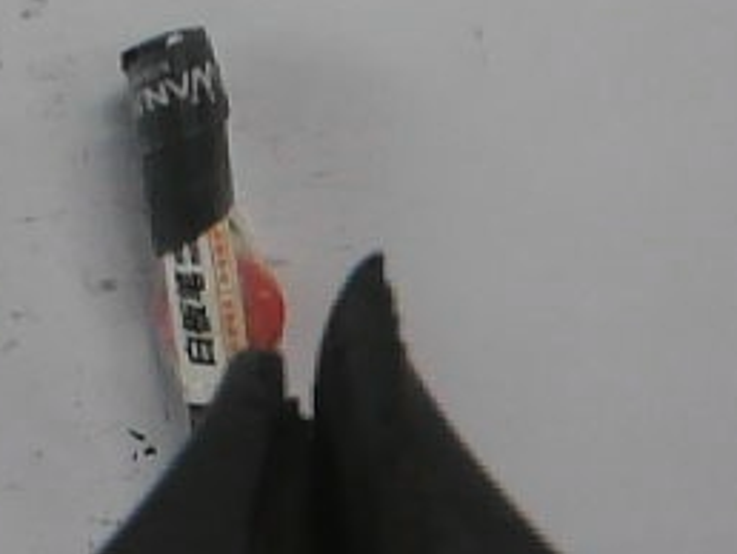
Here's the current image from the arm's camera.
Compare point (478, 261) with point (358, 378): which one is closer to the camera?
Point (358, 378) is closer.
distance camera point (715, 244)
33.8 cm or so.
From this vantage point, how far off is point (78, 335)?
Estimated at 33.1 cm.
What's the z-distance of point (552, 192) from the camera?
The depth is 33.2 cm.
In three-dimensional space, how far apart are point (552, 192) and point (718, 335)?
5.3 cm
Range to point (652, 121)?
The camera is 33.1 cm from point (652, 121).
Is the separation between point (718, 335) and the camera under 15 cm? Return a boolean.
False
